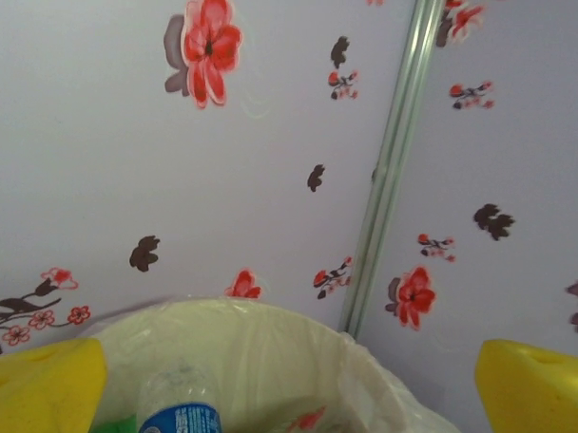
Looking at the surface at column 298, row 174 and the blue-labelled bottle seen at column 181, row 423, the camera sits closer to the blue-labelled bottle seen at column 181, row 423.
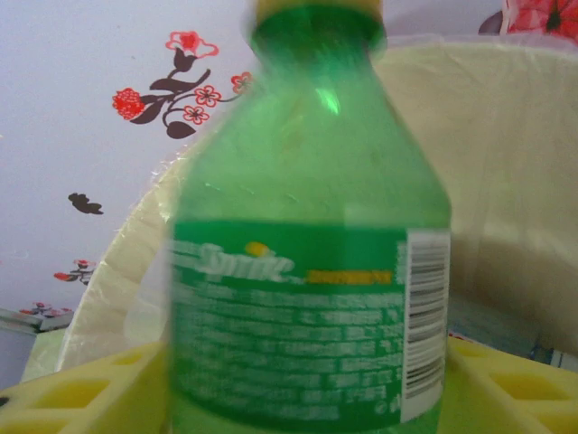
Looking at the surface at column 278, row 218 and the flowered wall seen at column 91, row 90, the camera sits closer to the surface at column 278, row 218.
